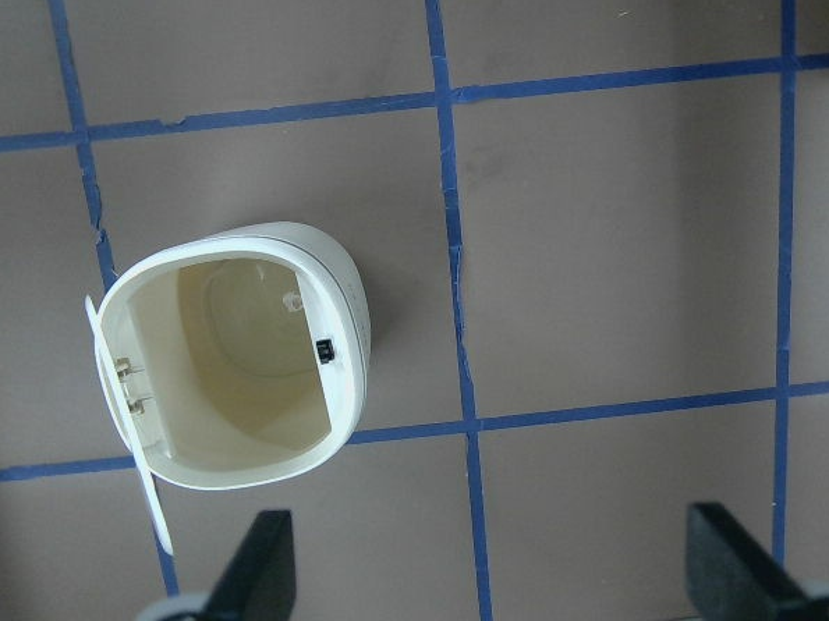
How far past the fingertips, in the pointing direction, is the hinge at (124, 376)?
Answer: ~164 mm.
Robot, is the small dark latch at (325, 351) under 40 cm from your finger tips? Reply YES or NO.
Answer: YES.
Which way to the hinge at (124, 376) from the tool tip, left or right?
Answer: Left.
